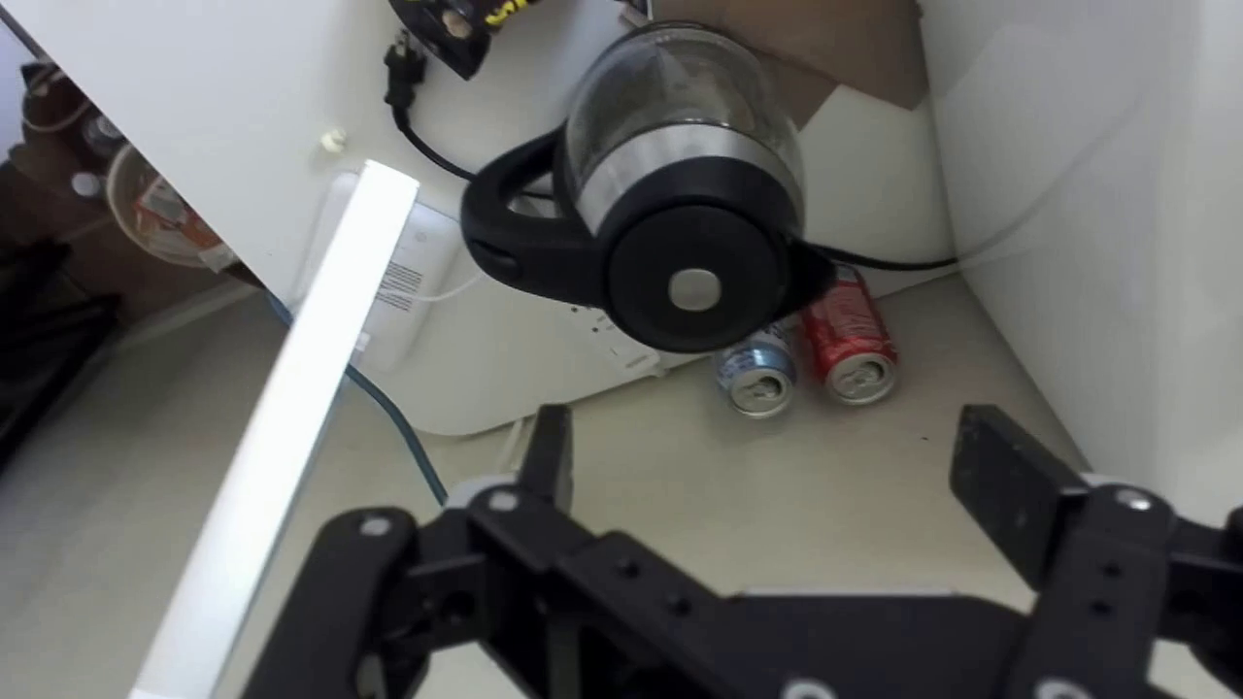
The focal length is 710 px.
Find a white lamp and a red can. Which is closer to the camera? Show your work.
White lamp: pixel (283, 417), depth ~ 38.4 cm
Red can: pixel (846, 334), depth ~ 55.4 cm
Compare the depths: 38.4 < 55.4
Closer to the camera: white lamp
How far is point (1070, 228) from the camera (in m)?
0.36
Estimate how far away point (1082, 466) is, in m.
0.45
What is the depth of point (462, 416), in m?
0.75
